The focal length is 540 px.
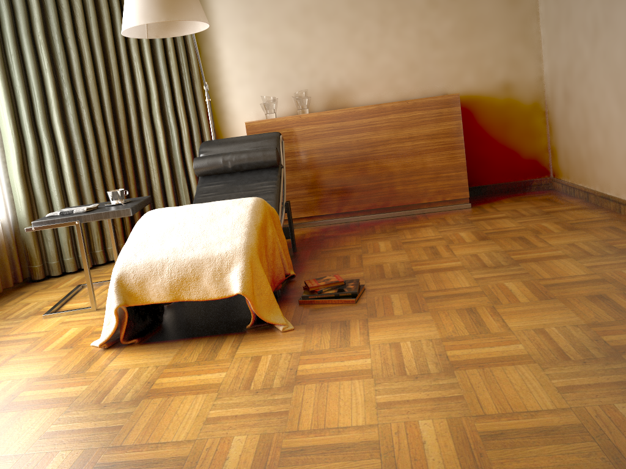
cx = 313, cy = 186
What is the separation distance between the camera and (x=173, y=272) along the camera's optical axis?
2.24 metres

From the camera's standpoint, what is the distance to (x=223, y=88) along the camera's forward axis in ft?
15.3

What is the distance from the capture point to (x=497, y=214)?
3.90m

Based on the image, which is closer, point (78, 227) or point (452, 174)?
point (78, 227)

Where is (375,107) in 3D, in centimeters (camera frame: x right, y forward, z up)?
(48, 417, 60)

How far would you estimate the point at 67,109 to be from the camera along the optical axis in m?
3.78

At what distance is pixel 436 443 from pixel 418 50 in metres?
3.66

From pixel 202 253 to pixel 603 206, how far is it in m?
2.83

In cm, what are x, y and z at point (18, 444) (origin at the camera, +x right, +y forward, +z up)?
(-90, 165, -79)

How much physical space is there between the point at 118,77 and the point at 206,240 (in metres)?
2.24

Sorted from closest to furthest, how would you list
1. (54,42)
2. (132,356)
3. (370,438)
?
(370,438) < (132,356) < (54,42)

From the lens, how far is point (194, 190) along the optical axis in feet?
14.5

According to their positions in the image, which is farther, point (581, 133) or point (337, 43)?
point (337, 43)

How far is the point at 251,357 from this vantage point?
2.04 metres

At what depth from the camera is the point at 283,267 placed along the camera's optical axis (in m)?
2.73

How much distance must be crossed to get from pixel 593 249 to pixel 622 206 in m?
0.82

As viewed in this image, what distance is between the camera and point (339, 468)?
1.33 metres

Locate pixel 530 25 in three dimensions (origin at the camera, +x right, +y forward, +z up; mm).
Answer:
(1784, 4432, 1320)

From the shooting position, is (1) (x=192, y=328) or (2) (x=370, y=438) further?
(1) (x=192, y=328)

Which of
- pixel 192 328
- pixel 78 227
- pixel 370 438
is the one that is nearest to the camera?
pixel 370 438

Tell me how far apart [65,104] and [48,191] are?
24.4 inches

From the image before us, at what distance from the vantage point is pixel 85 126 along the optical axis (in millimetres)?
3864

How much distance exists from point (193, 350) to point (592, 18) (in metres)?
3.19
